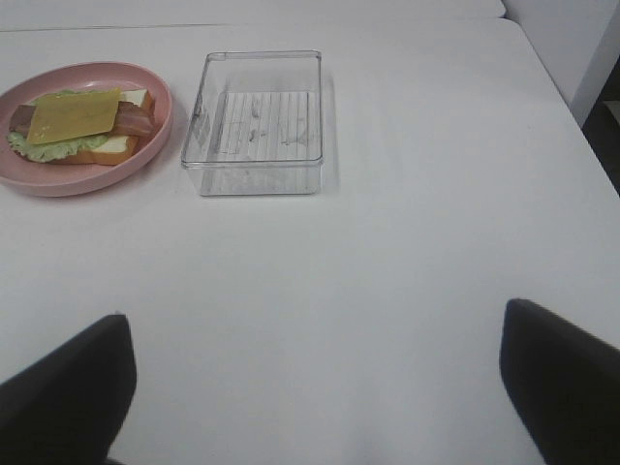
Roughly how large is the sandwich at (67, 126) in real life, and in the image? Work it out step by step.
True size ≈ 14.3 cm
Endpoints: (10, 126), (153, 126)
Apparent size = 153 - 10 = 143 px
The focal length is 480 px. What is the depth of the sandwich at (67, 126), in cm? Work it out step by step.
Depth = focal length · true size / apparent size = 480 · 14.3 / 143 = 48.0 cm
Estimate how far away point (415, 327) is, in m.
0.379
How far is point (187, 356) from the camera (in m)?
0.370
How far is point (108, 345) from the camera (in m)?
0.106
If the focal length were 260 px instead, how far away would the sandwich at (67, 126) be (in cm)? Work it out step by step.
Depth = focal length · true size / apparent size = 260 · 14.3 / 143 = 26.0 cm
